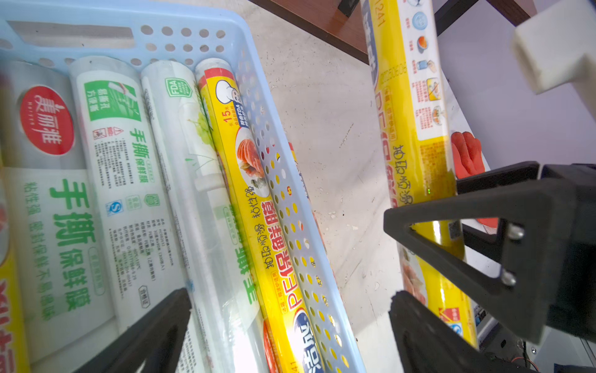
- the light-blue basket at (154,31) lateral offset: Left: 12 centimeters.
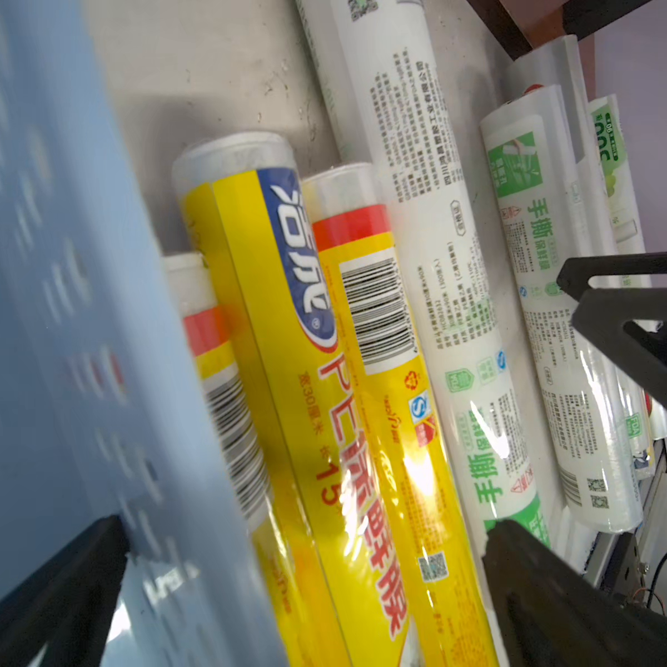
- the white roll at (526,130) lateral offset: Right: 14 centimeters.
